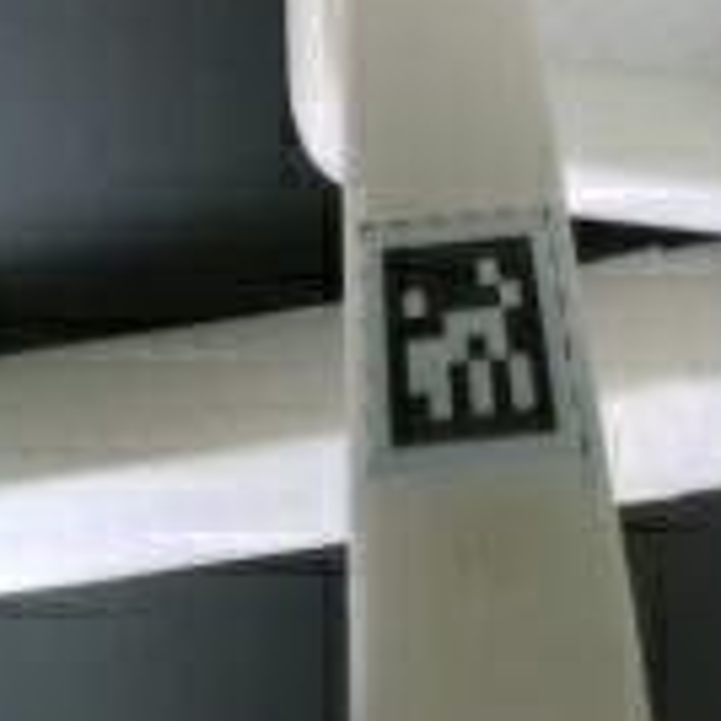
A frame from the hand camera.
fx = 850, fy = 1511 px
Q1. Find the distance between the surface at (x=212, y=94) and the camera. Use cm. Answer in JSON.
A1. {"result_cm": 20.8}

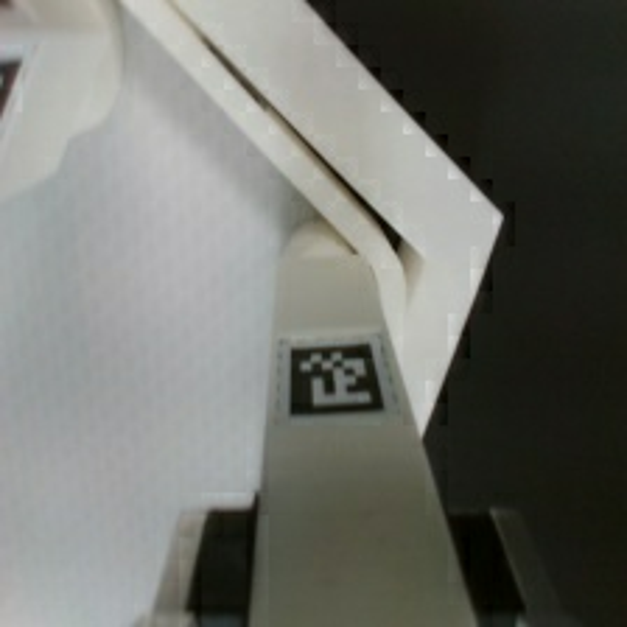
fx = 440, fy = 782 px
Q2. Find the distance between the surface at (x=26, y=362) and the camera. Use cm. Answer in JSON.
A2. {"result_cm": 18.1}

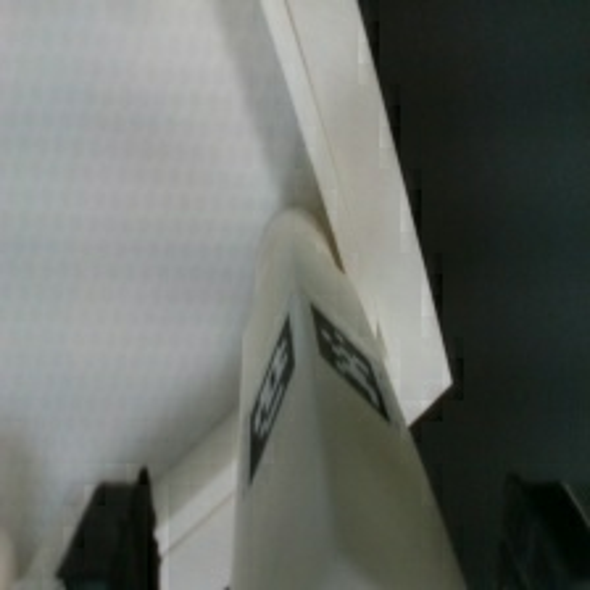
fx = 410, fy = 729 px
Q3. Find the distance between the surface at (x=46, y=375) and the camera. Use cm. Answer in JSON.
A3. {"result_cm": 18.0}

